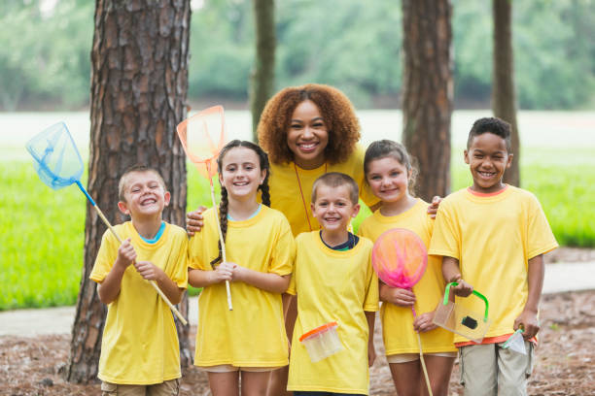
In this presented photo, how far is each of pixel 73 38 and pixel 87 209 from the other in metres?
67.5

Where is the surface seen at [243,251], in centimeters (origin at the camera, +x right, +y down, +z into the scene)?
(-25, 25, 677)

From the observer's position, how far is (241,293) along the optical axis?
22.1 ft

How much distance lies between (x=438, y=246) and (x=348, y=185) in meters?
0.52

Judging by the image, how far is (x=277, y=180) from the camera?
7795mm

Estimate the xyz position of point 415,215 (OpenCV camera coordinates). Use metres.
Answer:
(0.57, 0.09, 7.13)

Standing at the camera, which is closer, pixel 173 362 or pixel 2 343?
pixel 173 362

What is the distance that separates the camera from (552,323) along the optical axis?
12.1m

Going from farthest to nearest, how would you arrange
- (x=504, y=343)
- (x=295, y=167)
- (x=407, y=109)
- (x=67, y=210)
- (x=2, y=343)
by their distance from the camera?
(x=67, y=210)
(x=407, y=109)
(x=2, y=343)
(x=295, y=167)
(x=504, y=343)

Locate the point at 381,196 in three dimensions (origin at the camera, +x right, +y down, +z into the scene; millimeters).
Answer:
(410, -7, 7139)

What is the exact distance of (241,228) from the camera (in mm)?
6855

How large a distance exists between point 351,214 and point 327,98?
101 cm

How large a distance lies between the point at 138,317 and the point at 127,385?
313 millimetres

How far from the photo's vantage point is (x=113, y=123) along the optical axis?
8.83m

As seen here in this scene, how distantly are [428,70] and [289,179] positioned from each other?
808 cm

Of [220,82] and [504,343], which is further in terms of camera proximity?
[220,82]

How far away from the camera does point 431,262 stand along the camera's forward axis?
6932 millimetres

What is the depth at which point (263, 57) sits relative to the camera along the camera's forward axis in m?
20.3

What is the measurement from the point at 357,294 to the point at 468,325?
0.54 m

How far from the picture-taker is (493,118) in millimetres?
6828

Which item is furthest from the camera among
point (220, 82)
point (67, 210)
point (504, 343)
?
point (220, 82)

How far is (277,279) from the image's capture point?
21.9 feet

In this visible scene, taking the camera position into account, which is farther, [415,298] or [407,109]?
[407,109]
